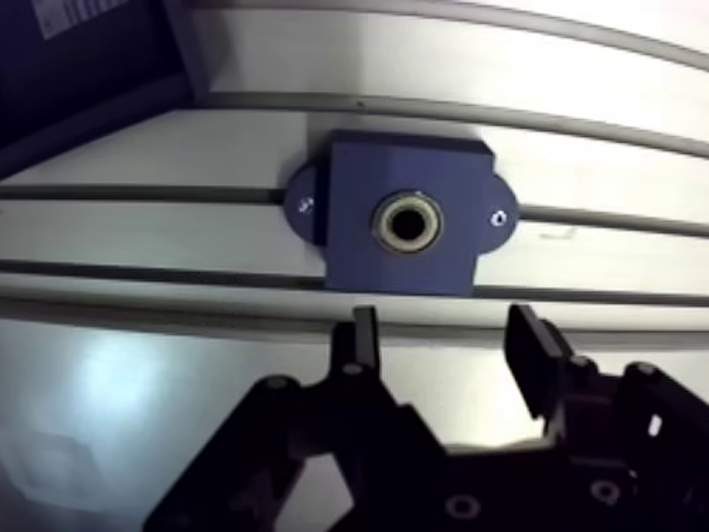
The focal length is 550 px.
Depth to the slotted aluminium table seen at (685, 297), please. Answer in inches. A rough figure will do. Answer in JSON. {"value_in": 12}
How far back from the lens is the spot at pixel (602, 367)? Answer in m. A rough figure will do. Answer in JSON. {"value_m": 0.32}
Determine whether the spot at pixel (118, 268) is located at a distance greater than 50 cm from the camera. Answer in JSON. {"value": false}
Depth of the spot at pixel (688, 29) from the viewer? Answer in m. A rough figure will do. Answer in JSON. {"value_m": 0.23}
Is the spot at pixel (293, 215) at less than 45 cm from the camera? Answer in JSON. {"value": true}
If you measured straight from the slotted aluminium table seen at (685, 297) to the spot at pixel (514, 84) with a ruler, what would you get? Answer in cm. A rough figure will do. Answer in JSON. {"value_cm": 19}
